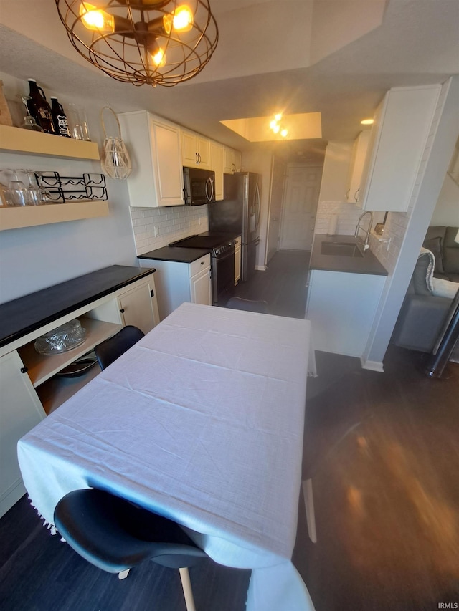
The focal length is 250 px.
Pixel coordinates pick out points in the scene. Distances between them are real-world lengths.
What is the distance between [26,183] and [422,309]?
10.5 ft

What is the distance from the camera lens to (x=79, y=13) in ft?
2.39

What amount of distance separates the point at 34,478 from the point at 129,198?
2316mm

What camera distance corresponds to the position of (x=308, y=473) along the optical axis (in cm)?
149

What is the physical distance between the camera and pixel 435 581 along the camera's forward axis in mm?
1081

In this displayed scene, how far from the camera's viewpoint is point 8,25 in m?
1.06

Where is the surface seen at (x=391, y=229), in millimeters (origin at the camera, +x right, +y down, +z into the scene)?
(1492, -701, 2279)

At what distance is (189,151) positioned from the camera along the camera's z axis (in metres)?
2.79

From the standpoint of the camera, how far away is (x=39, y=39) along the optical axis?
1.19 meters

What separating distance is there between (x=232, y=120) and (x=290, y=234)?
4.19 metres

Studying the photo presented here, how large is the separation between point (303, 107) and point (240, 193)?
1.72 m

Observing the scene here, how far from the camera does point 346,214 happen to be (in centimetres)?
406

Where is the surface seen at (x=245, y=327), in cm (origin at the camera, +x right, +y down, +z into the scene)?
(10, 14, 152)

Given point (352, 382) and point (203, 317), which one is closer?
point (203, 317)

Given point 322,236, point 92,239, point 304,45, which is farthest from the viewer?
point 322,236

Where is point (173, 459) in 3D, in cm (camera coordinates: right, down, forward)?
(-18, 49, 79)

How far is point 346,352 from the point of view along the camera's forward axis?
2.55 m

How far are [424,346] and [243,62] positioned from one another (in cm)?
274

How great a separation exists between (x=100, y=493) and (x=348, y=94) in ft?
8.72

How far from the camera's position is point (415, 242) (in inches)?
72.9

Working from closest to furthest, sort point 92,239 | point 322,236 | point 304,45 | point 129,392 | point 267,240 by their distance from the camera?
point 129,392, point 304,45, point 92,239, point 322,236, point 267,240

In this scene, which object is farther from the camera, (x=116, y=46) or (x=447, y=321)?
(x=447, y=321)
